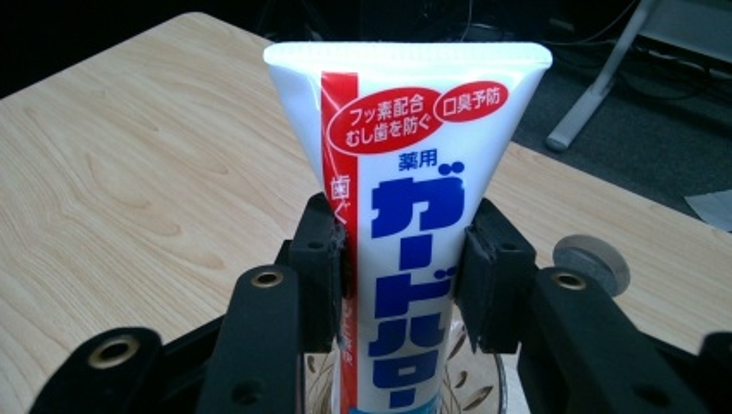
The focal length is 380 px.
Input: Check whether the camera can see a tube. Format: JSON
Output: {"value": true}
